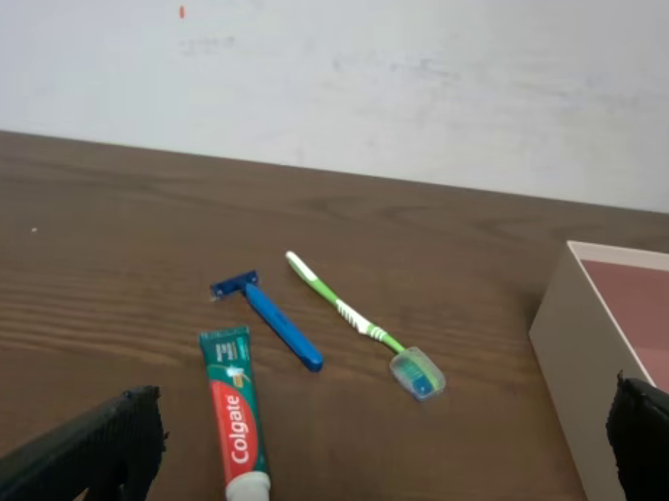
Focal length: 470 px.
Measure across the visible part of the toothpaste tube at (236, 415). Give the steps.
Actual span ~ 2.1 cm
Endpoints: (218, 418), (257, 413)
Span in pixels = sqrt((257 - 218)**2 + (418 - 413)**2) = 39 px
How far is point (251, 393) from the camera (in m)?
0.28
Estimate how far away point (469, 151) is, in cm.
61.0
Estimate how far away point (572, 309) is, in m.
0.32
